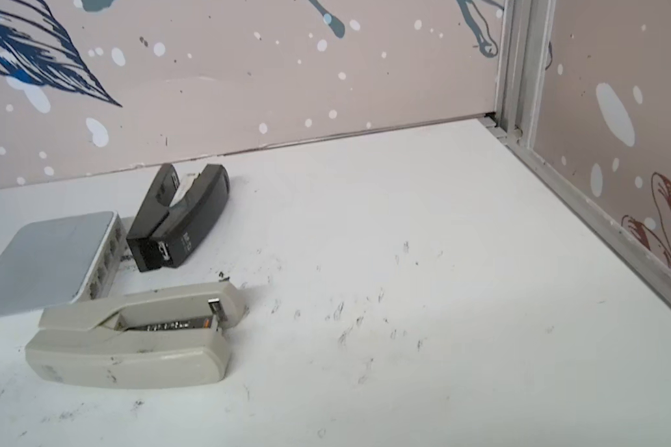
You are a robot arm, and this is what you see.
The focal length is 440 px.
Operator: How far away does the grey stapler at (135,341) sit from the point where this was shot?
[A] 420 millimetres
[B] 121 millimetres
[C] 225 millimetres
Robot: C
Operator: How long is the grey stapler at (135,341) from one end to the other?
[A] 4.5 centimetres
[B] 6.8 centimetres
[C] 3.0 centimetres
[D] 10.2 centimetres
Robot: D
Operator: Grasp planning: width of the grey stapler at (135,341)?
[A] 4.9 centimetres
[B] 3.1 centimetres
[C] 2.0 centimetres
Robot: A
